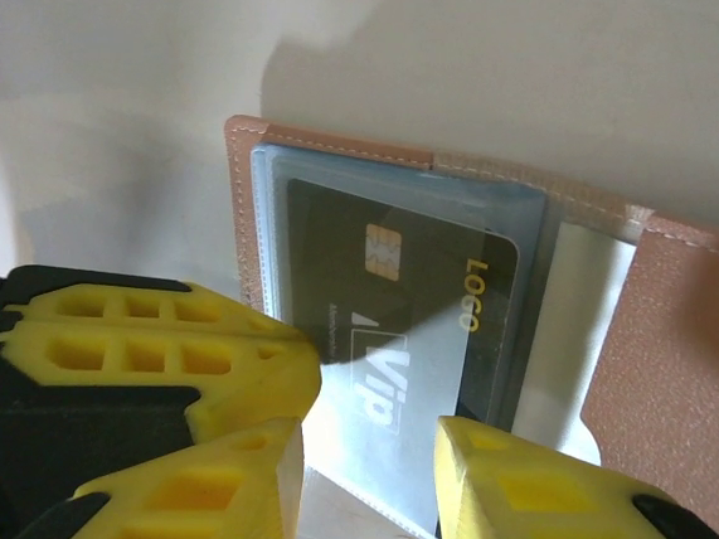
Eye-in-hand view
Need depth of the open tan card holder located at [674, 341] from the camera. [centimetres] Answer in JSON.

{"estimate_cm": 8.2}

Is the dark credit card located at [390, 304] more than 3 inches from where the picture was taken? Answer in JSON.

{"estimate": true}

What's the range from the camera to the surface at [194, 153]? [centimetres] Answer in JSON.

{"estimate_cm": 14.5}

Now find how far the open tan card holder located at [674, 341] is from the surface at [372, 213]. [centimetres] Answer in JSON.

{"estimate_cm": 5.8}

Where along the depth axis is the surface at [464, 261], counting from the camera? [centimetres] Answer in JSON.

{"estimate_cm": 9.0}

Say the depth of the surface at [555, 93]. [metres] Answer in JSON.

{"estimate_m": 0.083}

